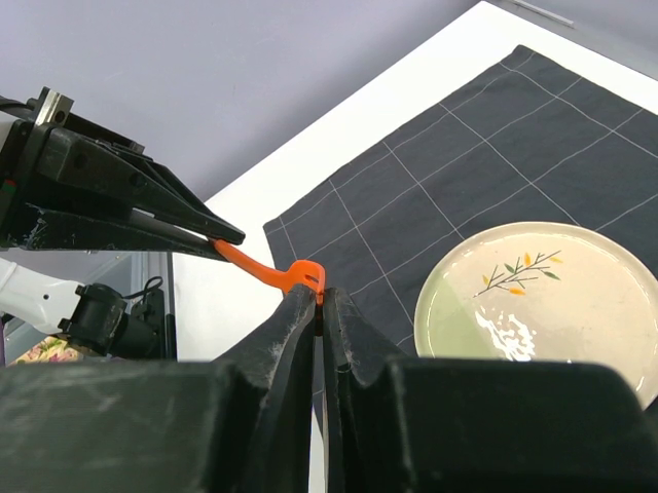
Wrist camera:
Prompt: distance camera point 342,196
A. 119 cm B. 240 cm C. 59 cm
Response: C. 59 cm

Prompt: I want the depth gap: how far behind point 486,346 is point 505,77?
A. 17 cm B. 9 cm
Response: A. 17 cm

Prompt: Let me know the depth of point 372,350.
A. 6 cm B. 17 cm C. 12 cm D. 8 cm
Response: D. 8 cm

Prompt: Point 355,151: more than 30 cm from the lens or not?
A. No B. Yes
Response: B. Yes

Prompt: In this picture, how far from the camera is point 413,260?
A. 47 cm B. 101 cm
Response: A. 47 cm

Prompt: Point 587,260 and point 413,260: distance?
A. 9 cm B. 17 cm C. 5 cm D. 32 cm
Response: B. 17 cm

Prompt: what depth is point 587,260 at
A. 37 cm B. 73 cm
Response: A. 37 cm

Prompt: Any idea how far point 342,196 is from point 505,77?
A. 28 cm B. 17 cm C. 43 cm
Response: A. 28 cm

